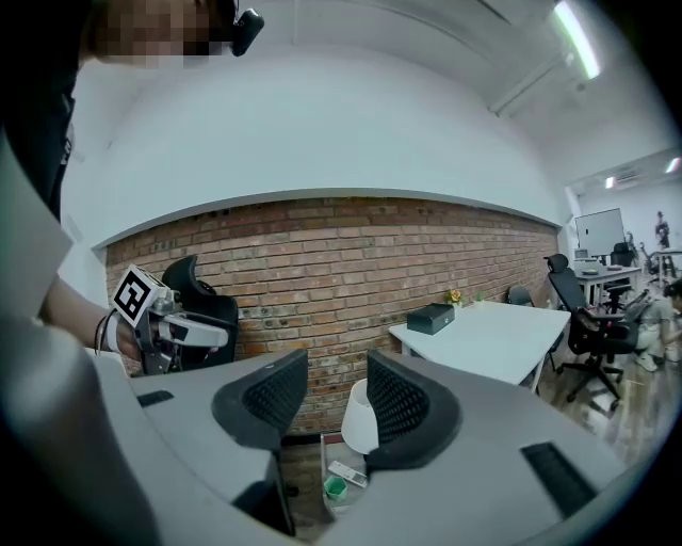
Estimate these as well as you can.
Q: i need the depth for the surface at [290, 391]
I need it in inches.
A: 3.0in from the camera.
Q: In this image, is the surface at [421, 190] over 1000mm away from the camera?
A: No.
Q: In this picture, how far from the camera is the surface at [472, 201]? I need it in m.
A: It's 0.799m away.
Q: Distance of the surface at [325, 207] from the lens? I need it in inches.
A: It's roughly 31.3in from the lens.
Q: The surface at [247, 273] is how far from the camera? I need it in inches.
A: Roughly 29.1in from the viewpoint.
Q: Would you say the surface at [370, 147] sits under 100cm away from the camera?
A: Yes.
